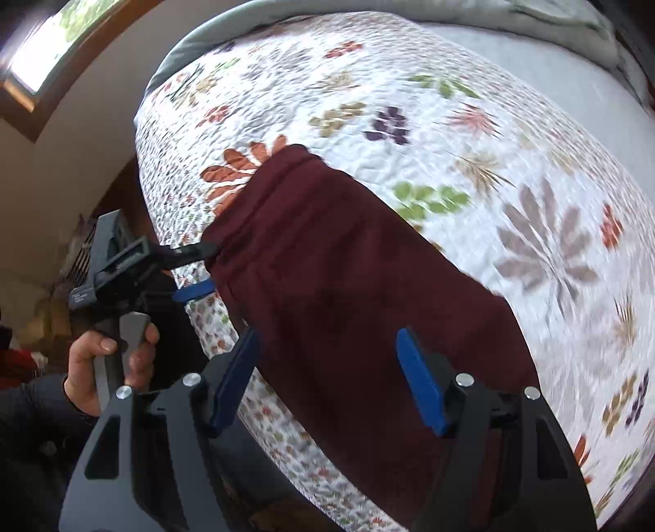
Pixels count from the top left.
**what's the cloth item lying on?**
It's lying on a white quilt with a floral and leaf print.

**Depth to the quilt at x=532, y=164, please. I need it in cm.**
24.1

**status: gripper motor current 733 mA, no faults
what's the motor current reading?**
The gripper motor current is 733 mA.

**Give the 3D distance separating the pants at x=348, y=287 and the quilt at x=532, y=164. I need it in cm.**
31.0

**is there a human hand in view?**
Yes, a hand is visible at the left, gripping a dark device.

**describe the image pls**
A wrist or hand-held camera view shows gripper jaws with blue tips over a folded maroon garment on a bed, with a hand holding another dark gripper device at the left.

